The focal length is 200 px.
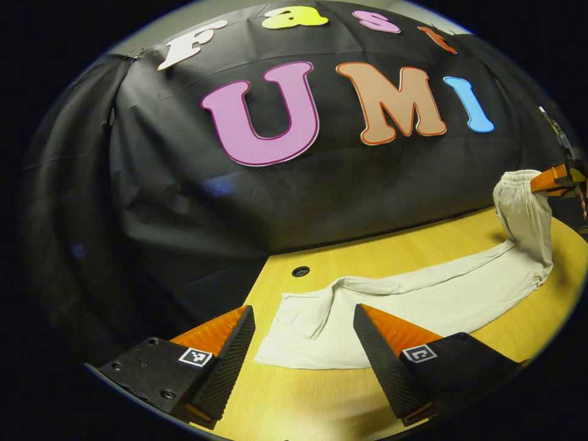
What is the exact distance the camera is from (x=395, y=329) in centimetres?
9.0

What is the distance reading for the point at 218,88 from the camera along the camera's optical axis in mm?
397

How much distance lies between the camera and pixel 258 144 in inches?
18.52

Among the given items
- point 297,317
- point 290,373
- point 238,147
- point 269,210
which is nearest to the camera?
point 290,373

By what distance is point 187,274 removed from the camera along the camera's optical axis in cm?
62.6

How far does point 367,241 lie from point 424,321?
0.381 meters

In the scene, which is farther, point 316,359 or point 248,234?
point 248,234

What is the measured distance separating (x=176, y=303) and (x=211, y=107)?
0.802m

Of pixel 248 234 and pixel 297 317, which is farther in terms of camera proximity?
pixel 248 234

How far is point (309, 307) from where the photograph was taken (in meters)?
0.378

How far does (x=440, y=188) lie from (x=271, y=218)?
55.6cm

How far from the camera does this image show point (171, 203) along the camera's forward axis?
1.722ft

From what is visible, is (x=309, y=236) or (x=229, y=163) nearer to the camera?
(x=229, y=163)

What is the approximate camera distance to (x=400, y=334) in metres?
0.082

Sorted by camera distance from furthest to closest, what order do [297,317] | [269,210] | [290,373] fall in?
[269,210]
[297,317]
[290,373]

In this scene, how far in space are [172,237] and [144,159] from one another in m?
0.309

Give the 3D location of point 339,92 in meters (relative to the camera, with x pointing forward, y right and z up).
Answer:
(0.402, 0.112, 0.386)

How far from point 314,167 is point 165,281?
0.726 metres

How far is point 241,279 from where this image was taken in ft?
2.169

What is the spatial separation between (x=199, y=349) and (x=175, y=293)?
77.2cm

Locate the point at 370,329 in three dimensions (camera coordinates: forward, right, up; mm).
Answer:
(98, 47, -78)

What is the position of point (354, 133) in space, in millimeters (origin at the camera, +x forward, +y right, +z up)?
(452, 155, 261)

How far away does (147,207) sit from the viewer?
51.6cm
